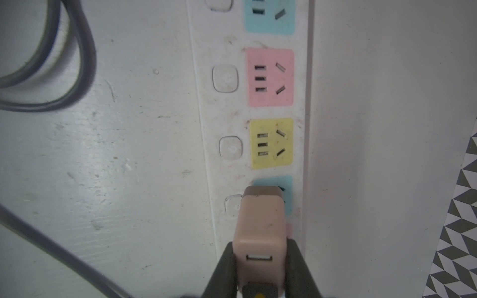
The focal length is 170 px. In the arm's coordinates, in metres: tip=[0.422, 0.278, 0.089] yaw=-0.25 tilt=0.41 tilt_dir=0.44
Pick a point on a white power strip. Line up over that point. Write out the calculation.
White power strip: at (225, 129)
Spot straight below the gripper: (256, 250)
Offset right in the image ~ -0.008 m
Offset up in the image ~ 0.061 m
Image right, in the arm's axes = (cos(yaw), sin(yaw)) = (cos(-0.25), sin(-0.25)) = (0.969, -0.247)
Image up, in the arm's axes = (-sin(yaw), cos(yaw)) = (0.247, 0.969)
Move = offset right * image right + offset up * image up = -0.008 * (0.969, -0.247) + 0.061 * (0.247, 0.969) = (0.007, 0.061) m
Target = tip + move = (0.422, 0.278) + (0.007, 0.061) = (0.429, 0.339) m
Distance to move = sqrt(0.007**2 + 0.061**2) = 0.061 m
Already lined up (within 0.02 m)? 0.061 >= 0.02, so no
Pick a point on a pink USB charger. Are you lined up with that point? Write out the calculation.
Pink USB charger: at (259, 219)
Spot straight below the gripper: (256, 250)
Offset right in the image ~ 0.000 m
Offset up in the image ~ 0.022 m
Image right, in the arm's axes = (cos(yaw), sin(yaw)) = (cos(-0.25), sin(-0.25)) = (0.969, -0.247)
Image up, in the arm's axes = (-sin(yaw), cos(yaw)) = (0.247, 0.969)
Move = offset right * image right + offset up * image up = 0.000 * (0.969, -0.247) + 0.022 * (0.247, 0.969) = (0.005, 0.021) m
Target = tip + move = (0.422, 0.278) + (0.005, 0.021) = (0.427, 0.299) m
Distance to move = sqrt(0.005**2 + 0.021**2) = 0.022 m
Lined up (within 0.02 m)? 0.022 >= 0.02, so no
